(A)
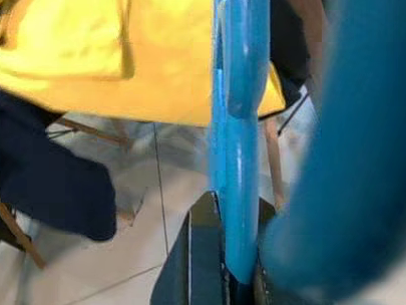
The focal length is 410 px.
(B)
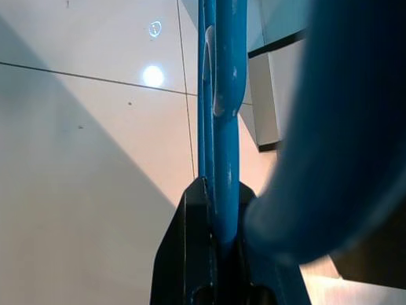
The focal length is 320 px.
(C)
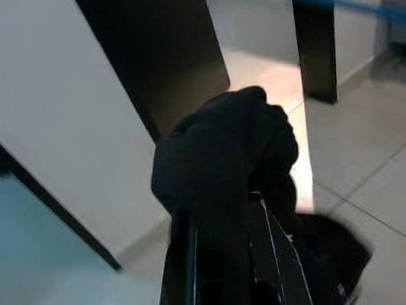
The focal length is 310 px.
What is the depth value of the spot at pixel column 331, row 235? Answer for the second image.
7.0 cm.
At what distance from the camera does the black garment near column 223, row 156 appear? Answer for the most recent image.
That's 8.4 cm.
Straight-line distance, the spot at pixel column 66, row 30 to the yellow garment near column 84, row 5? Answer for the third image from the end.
That's roughly 2.8 cm.
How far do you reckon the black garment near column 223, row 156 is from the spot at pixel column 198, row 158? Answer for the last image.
Roughly 0.7 cm.
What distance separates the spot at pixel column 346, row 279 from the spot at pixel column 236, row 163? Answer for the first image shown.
Somewhere around 2.5 cm.
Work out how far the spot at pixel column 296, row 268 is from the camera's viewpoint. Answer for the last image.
About 7.1 cm.
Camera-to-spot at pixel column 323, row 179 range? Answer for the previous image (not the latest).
I'd estimate 6.8 cm.
